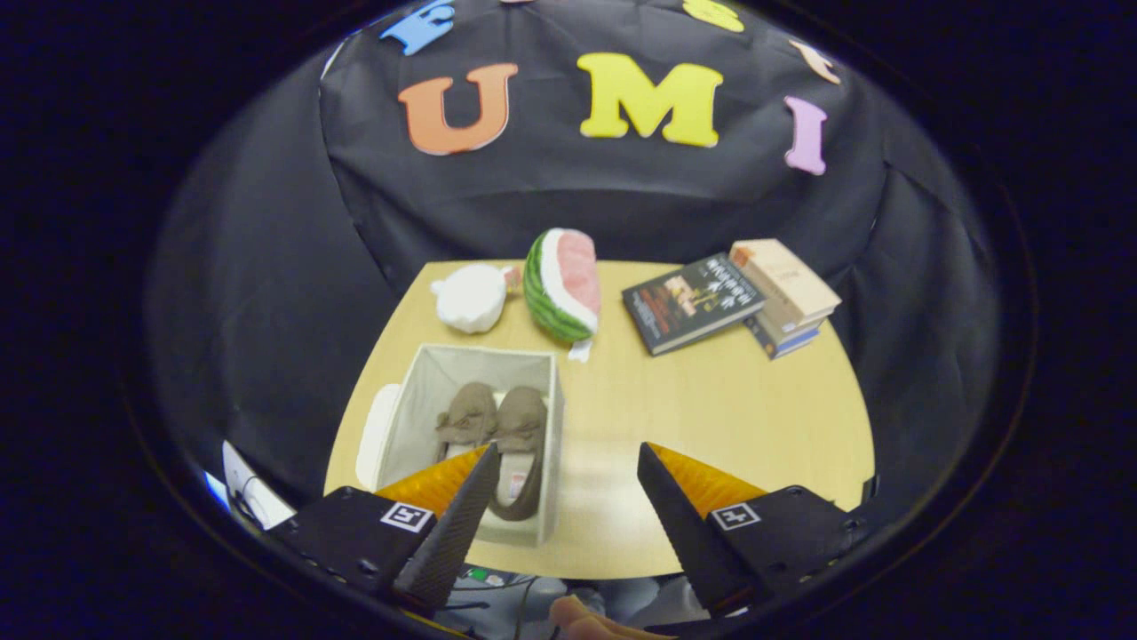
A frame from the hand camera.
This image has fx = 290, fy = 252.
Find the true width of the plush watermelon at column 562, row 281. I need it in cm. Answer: 13.8 cm.
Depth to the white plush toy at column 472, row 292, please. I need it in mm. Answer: 521 mm.
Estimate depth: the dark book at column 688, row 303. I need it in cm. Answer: 53.4 cm.
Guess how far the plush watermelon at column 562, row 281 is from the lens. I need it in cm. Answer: 50.0 cm.
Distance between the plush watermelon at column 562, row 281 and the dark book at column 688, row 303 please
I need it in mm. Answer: 251 mm.
